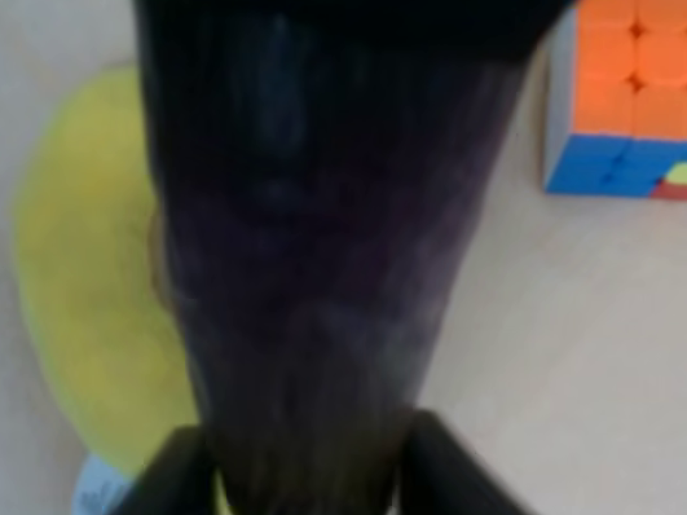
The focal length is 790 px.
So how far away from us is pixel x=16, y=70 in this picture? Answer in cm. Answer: Approximately 32.2 cm.
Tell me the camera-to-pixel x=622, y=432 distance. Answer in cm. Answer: Close to 27.0 cm.
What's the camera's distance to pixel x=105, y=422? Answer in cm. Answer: Depth: 24.5 cm.
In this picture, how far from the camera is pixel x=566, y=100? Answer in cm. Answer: Close to 25.0 cm.
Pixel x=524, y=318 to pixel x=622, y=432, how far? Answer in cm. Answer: I'd say 5.1 cm.
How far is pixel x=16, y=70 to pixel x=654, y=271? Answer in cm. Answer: 25.5 cm or so.
